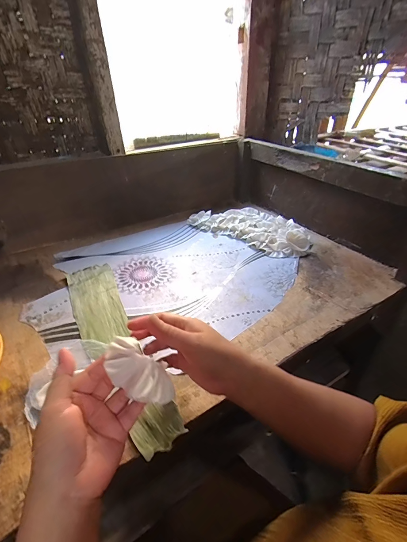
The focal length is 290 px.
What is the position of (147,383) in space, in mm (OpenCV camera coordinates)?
(-50, 100, 258)

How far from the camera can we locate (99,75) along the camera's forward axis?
657 millimetres

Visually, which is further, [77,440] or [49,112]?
[49,112]

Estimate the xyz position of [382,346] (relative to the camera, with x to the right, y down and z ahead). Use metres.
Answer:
(0.431, 0.182, 0.692)

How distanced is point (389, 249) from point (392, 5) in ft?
1.653

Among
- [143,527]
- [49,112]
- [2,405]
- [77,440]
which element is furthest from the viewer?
[49,112]

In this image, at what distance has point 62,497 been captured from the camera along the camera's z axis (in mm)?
207

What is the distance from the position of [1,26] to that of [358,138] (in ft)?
3.393

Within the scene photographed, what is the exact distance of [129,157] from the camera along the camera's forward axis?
70.2 cm

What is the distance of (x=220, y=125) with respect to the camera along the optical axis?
1.108m

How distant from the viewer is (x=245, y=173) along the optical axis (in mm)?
869

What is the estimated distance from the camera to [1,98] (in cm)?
67.0

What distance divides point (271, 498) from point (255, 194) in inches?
29.35

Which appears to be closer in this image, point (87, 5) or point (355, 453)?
point (355, 453)

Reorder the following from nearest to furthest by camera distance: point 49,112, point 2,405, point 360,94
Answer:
point 2,405 → point 49,112 → point 360,94

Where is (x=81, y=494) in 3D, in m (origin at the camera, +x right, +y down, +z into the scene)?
(-0.091, 0.166, 0.214)

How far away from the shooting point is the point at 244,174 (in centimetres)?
87.2

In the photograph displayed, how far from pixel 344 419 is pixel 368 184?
18.63 inches

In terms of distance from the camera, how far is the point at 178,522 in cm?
50.1

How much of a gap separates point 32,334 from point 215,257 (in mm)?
377

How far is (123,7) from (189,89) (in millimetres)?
350

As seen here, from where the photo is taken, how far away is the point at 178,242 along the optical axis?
2.304 ft

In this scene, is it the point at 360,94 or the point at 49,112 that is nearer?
the point at 49,112
